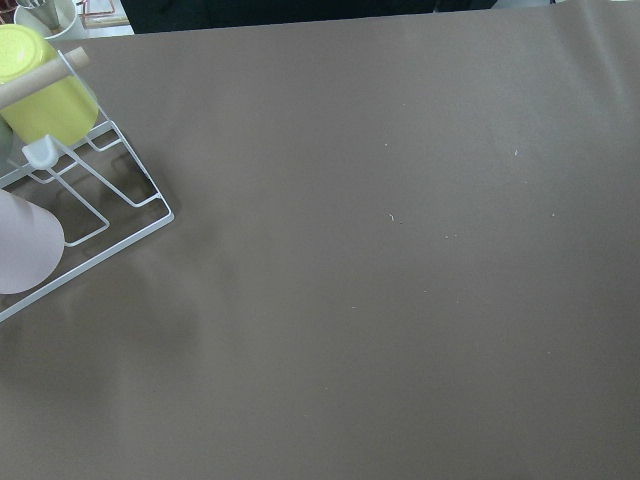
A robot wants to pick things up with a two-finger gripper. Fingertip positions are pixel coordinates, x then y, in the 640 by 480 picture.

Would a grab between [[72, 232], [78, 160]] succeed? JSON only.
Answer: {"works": false, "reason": "finger_hits_object"}

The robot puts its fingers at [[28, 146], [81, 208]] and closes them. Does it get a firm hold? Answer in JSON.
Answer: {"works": true}

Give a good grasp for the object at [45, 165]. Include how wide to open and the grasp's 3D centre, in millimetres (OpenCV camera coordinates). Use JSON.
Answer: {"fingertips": [[30, 199], [93, 138]], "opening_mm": 64, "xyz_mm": [-193, -56, 348]}

